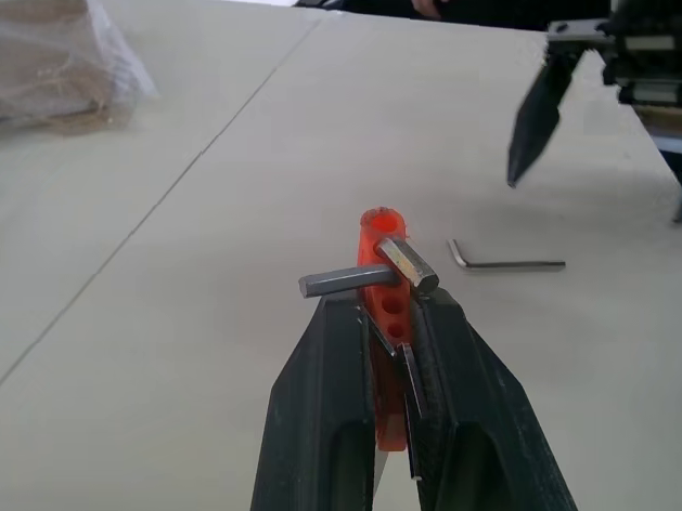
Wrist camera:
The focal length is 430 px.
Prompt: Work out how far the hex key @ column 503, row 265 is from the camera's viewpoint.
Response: About 25.8 cm from the camera.

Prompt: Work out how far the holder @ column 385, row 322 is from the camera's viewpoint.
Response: About 8.2 cm from the camera.

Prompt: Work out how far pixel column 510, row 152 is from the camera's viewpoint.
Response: About 22.3 cm from the camera.

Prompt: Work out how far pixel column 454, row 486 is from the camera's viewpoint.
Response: About 6.3 cm from the camera.

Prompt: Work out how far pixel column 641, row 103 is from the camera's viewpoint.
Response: About 20.6 cm from the camera.

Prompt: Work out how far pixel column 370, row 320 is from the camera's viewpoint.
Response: About 8.2 cm from the camera.

